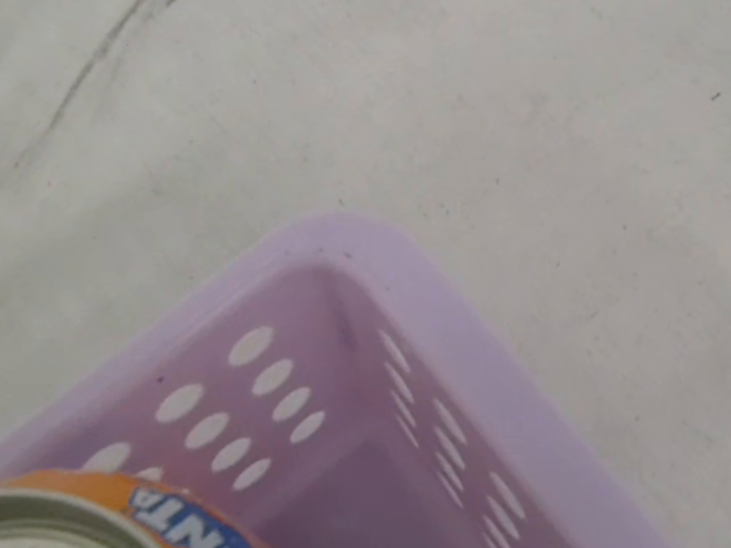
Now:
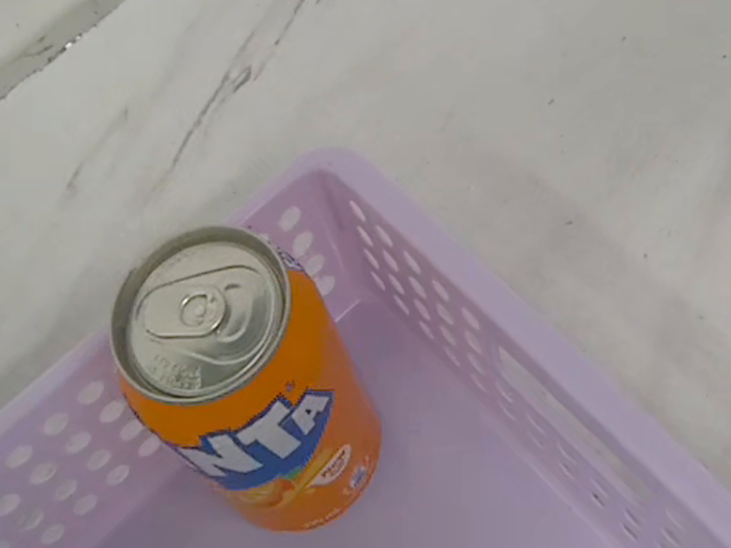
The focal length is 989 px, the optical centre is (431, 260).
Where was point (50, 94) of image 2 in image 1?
out of view
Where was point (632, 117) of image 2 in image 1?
out of view
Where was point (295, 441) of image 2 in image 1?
out of view
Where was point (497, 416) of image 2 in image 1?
out of view
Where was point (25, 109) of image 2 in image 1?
out of view
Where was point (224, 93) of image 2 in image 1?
[151, 6]
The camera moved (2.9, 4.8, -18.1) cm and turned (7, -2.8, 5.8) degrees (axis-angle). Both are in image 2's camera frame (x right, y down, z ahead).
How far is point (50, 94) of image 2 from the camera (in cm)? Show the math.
Match in image 1: out of view, so can't triangulate
Estimated depth ≈ 47.1 cm
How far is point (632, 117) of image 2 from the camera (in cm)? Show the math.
Match in image 1: out of view, so can't triangulate
Estimated depth ≈ 41.6 cm
